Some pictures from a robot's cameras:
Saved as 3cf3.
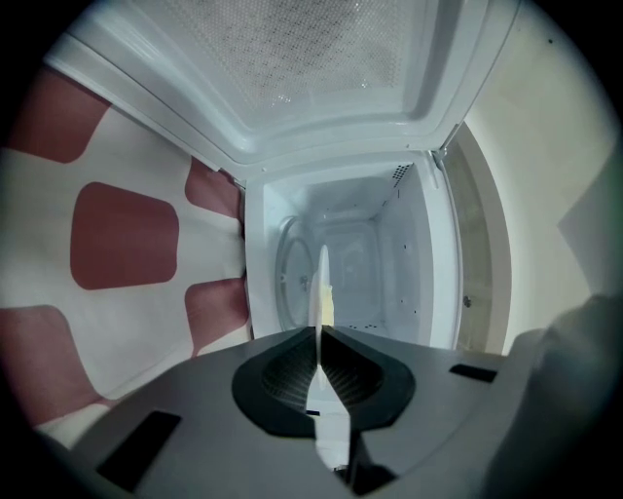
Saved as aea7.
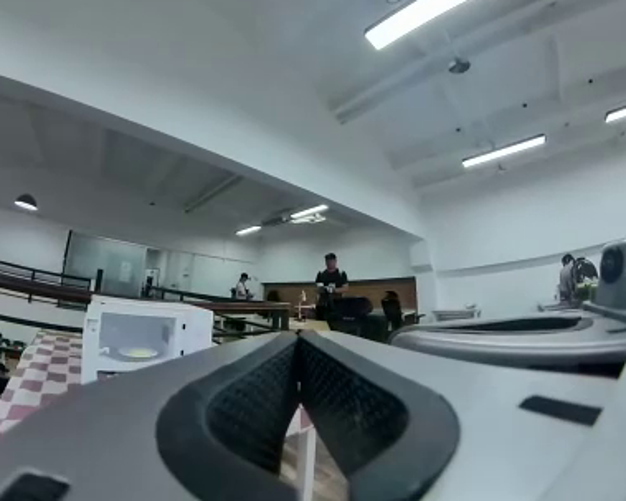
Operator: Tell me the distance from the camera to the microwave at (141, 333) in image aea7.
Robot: roughly 944mm
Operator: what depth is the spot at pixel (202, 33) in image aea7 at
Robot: roughly 1729mm
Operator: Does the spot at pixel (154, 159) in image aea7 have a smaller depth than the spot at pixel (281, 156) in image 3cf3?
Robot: no
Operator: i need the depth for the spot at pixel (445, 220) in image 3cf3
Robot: roughly 118mm
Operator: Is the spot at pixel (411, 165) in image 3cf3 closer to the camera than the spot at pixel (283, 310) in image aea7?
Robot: yes
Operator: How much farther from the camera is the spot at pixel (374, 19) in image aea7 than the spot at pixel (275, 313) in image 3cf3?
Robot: 1717mm
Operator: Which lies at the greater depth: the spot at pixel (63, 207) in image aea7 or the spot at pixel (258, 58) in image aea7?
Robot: the spot at pixel (63, 207) in image aea7
